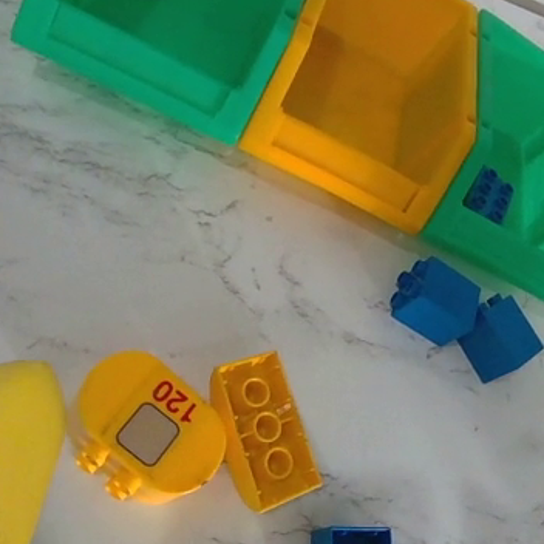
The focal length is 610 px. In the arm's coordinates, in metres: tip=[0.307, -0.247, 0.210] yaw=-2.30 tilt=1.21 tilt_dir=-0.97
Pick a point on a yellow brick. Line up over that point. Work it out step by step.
Yellow brick: at (266, 431)
Where the gripper would land: (97, 535)
Offset right in the picture ≈ 0.060 m
Offset up in the picture ≈ 0.045 m
Picture right, in the arm's axes = (cos(yaw), sin(yaw)) = (cos(-2.30), sin(-2.30)) = (-0.666, -0.746)
Picture up, in the arm's axes = (-sin(yaw), cos(yaw)) = (0.746, -0.666)
Move = offset right × picture right + offset up × picture up = 0.060 × (-0.666, -0.746) + 0.045 × (0.746, -0.666) = (-0.006, -0.075) m
Goal = tip + move = (0.307, -0.247) + (-0.006, -0.075) = (0.301, -0.322) m
Length of the move = √((-0.006)² + (-0.075)²) = 0.075 m
Lined up before moving (within 0.02 m)? 0.075 ≥ 0.02, so no
